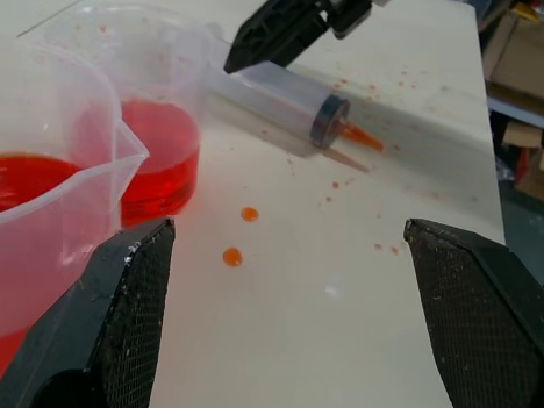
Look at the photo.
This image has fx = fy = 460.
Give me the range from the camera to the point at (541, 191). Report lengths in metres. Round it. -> 1.10 m.
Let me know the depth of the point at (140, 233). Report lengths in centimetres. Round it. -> 9 cm.
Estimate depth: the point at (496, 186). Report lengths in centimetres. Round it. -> 33 cm.
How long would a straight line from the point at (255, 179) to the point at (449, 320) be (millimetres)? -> 202 mm.
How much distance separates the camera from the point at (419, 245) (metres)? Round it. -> 0.10 m.
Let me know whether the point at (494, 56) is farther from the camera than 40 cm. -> Yep.
